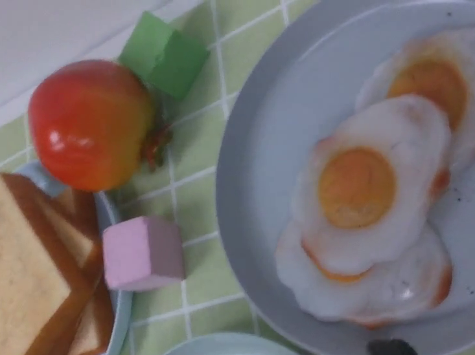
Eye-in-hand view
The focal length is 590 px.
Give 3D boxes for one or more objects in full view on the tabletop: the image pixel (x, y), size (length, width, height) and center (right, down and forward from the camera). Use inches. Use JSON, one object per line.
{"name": "pink cube", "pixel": [141, 253], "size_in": [1.5, 1.3, 1.4], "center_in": [-2.1, 1.9, 13.7]}
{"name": "green block", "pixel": [169, 61], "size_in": [1.4, 1.3, 1.3], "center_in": [-1.7, -2.9, 14.9]}

